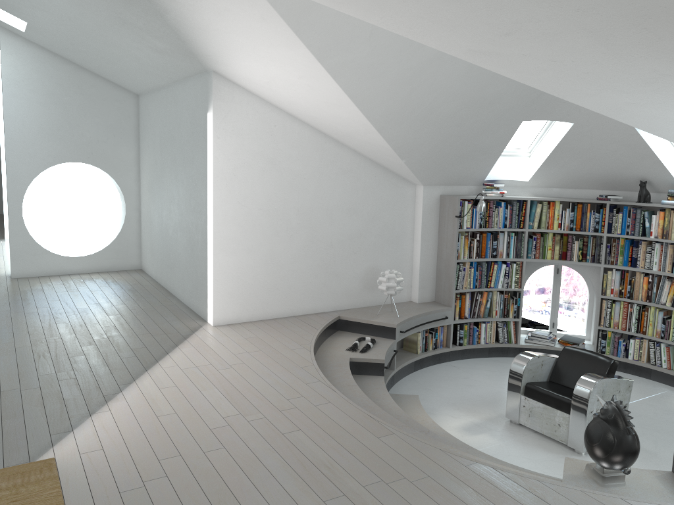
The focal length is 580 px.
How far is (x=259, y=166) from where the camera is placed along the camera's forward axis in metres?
6.15

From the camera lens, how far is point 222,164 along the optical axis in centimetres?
594

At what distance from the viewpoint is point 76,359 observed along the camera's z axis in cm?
504

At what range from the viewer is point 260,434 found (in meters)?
3.79

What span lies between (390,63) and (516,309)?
13.3 ft

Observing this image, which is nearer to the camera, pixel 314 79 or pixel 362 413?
pixel 362 413

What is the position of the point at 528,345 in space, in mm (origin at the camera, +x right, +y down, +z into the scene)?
(2450, 1413, 7450)

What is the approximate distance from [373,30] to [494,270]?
401cm

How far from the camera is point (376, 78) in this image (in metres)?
4.81

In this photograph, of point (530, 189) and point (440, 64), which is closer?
point (440, 64)

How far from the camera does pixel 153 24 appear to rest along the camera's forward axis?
16.6ft

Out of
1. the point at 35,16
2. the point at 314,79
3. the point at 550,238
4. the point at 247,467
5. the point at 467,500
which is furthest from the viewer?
the point at 550,238

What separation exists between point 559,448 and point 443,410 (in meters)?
1.14

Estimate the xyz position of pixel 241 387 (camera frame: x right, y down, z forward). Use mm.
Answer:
(-744, 1186, 4531)

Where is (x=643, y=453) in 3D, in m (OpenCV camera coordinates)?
(2.67, 1.91, 5.09)

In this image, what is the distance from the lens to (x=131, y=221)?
8.80 meters

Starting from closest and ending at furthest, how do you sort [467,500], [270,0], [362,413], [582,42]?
1. [582,42]
2. [467,500]
3. [270,0]
4. [362,413]

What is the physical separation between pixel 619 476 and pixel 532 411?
5.89 feet

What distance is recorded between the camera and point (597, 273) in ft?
24.4

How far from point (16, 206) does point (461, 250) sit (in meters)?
6.01

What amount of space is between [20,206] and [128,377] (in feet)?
15.0

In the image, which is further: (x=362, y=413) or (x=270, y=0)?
(x=362, y=413)

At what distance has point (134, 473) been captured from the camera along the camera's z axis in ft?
10.8
